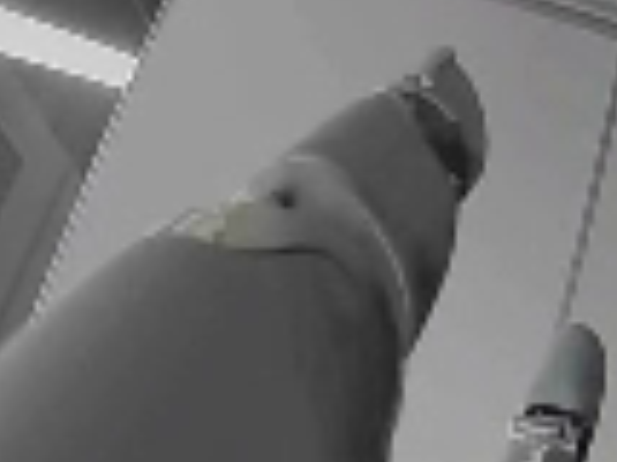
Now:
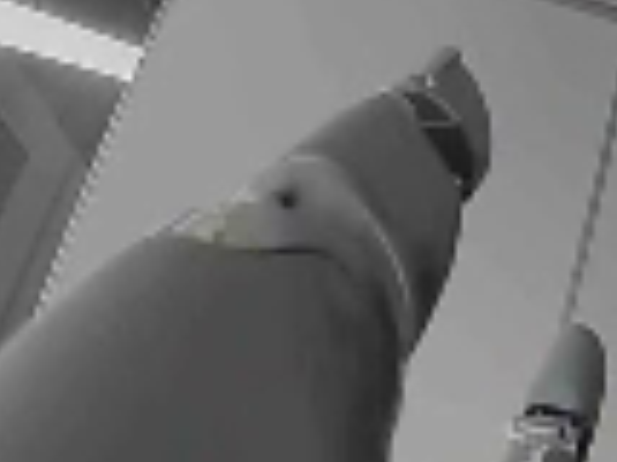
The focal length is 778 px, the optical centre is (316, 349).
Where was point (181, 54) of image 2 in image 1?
[176, 63]
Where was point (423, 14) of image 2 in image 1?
[419, 22]
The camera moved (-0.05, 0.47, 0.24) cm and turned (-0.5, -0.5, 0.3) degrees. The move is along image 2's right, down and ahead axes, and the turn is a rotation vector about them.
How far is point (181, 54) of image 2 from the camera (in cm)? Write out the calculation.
Same point in image 1: (176, 63)
Lens distortion: too large to triangulate
Depth by eye ≈ 130.5 cm
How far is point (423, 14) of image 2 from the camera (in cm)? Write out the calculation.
Same point in image 1: (419, 22)
Lens distortion: too large to triangulate
Depth by eye ≈ 119.7 cm
